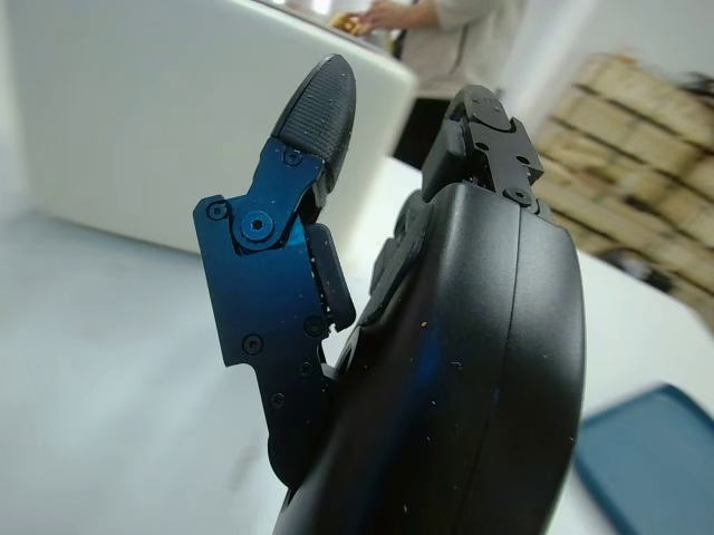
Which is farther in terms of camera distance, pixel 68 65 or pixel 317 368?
pixel 68 65

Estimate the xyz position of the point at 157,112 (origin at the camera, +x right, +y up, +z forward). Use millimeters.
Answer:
(-104, 83, 184)

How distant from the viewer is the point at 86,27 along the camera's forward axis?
0.16m

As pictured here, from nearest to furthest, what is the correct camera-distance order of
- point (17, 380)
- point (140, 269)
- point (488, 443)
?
1. point (488, 443)
2. point (17, 380)
3. point (140, 269)

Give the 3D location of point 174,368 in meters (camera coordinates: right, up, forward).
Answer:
(-0.099, -0.060, 0.193)

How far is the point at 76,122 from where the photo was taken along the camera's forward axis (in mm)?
185

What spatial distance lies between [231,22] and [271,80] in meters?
0.03

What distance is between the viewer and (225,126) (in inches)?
7.46

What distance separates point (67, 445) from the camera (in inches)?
5.90

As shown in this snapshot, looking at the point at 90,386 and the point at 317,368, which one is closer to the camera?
the point at 317,368

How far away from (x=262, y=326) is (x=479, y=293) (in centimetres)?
4.3

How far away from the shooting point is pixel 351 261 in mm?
319

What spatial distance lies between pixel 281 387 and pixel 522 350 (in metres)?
0.05

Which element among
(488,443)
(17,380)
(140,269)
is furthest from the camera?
(140,269)

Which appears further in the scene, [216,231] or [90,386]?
[90,386]

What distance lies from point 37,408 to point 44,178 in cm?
13.8

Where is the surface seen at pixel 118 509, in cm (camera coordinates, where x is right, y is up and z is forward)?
(-9.7, -10.5, 14.0)

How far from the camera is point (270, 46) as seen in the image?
165 mm

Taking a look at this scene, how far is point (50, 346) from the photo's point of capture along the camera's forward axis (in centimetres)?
17.7

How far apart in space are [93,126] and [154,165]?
0.04 m

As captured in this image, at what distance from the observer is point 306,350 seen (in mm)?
70

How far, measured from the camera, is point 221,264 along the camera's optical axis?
72 millimetres

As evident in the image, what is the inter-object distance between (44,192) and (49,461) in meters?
0.16
